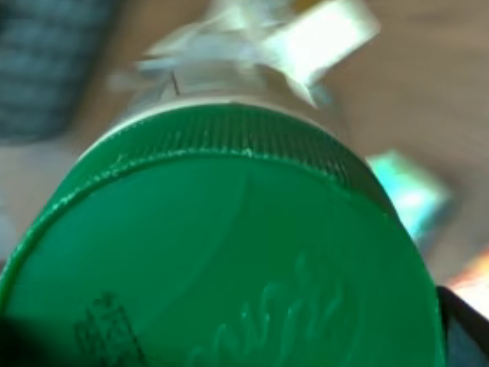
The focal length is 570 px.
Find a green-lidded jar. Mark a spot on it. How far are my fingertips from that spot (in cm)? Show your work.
Where the fingertips would meet: pixel (233, 316), depth ≈ 9.5 cm
Green-lidded jar: pixel (217, 299), depth ≈ 7.7 cm
Forward = object depth − fingertip depth = 7.7 − 9.5 = -1.8 cm
Right of the fingertips ≈ -0.2 cm
Down from the fingertips ≈ -0.9 cm
Distance = √(forward² + right² + down²) = √((-1.8)² + (-0.2)² + (-0.9)²) = 2.0 cm
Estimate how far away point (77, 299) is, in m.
0.077
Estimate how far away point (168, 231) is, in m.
0.075
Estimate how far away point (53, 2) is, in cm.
61.3
